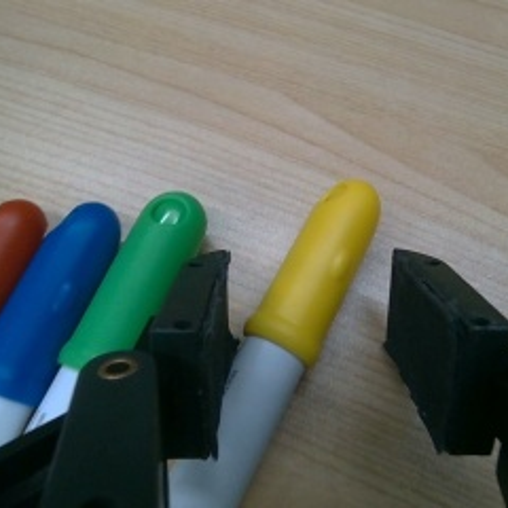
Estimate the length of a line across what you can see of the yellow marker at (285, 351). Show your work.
Real size ≈ 1.6 cm
Edge pixels: (247, 332), (311, 365)
Size in pixels = √((311 − 247)² + (365 − 332)²) = 72 px
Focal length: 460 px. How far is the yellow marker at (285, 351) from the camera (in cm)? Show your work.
Distance = focal length × real size ÷ size in pixels = 460 × 1.6 ÷ 72 = 10.2 cm
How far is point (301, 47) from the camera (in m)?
0.15
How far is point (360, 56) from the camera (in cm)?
15.0
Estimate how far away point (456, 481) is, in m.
0.10
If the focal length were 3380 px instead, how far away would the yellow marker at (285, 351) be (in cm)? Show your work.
Distance = focal length × real size ÷ size in pixels = 3380 × 1.6 ÷ 72 = 75.1 cm
